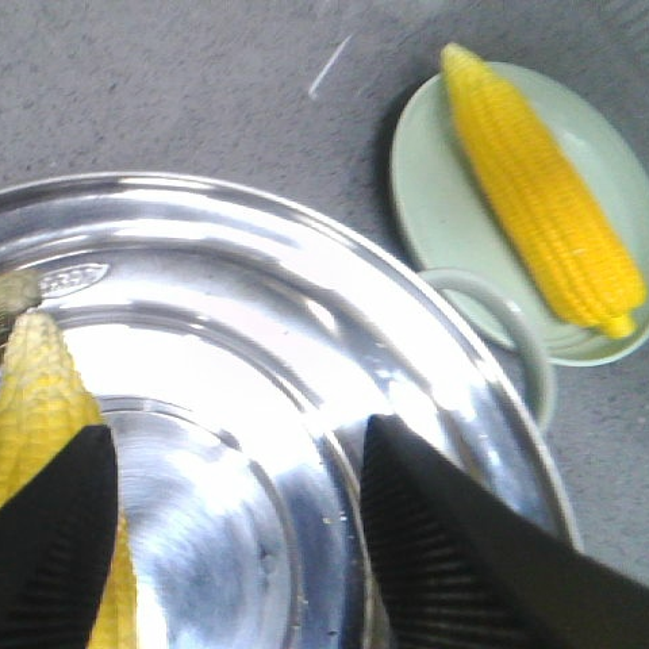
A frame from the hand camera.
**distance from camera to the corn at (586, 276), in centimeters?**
Roughly 38.6 centimeters.

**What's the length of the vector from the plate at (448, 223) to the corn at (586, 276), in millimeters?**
Roughly 81 millimeters.

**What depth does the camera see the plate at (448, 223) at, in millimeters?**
Roughly 409 millimeters.

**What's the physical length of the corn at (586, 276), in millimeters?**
Roughly 201 millimeters.

